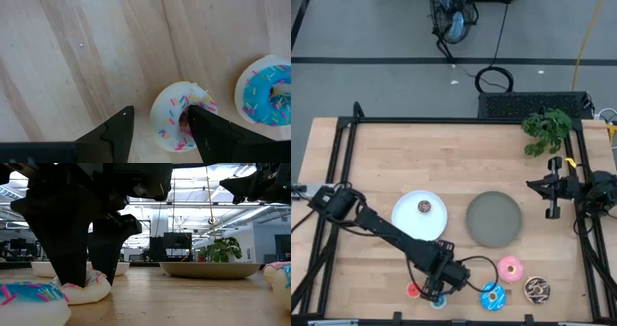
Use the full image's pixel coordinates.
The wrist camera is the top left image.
1. side-to-side offset of the small white sprinkled donut at pixel (179, 119) from fingertips
Answer in m.
Right 0.011m
2. how far left-right is the small blue donut at pixel (266, 94) relative to the hand
Answer in m.
Right 0.066m
3. From the camera, how far is the small white sprinkled donut at pixel (179, 119) in m?
Approx. 0.098m
